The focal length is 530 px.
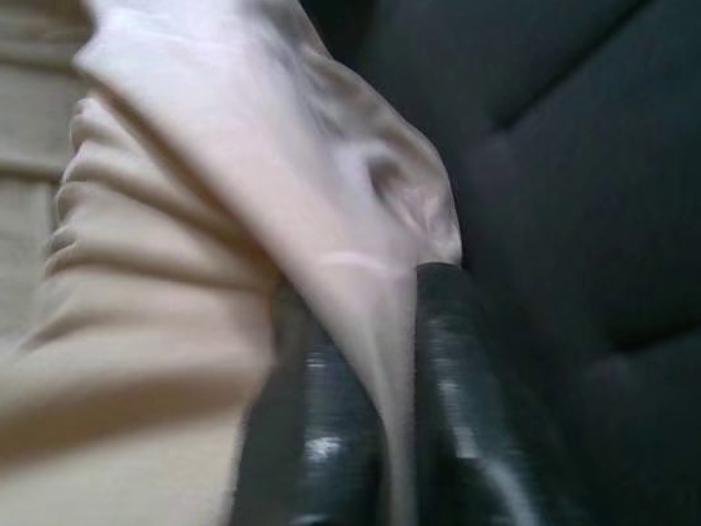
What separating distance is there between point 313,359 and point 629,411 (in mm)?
463

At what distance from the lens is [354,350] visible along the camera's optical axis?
6.4 centimetres

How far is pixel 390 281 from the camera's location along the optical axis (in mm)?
72

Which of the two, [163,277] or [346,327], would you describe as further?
[163,277]

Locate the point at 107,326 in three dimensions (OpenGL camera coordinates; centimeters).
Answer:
(-4.8, -1.3, -10.2)

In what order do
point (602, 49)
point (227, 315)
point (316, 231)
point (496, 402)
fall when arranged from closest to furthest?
point (496, 402), point (316, 231), point (227, 315), point (602, 49)

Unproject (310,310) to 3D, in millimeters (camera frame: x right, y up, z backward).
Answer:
(-5, -6, -69)

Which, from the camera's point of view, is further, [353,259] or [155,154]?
[155,154]

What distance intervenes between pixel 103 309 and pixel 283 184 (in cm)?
4.7

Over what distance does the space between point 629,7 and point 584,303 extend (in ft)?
0.859

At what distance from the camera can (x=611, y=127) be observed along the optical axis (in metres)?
0.460

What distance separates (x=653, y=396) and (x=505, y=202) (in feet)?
0.733

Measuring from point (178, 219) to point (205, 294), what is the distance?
0.75 inches

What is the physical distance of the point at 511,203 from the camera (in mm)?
534

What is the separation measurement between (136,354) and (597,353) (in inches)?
17.92

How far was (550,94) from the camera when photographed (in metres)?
0.510

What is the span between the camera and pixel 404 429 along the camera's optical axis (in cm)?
6.0

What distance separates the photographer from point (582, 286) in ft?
1.556

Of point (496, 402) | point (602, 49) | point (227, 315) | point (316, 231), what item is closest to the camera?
point (496, 402)

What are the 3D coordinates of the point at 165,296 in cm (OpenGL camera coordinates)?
(-3.8, -0.7, -10.5)

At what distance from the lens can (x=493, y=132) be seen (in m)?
0.557

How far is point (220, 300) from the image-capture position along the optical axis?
0.103m

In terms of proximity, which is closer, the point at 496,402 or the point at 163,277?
the point at 496,402
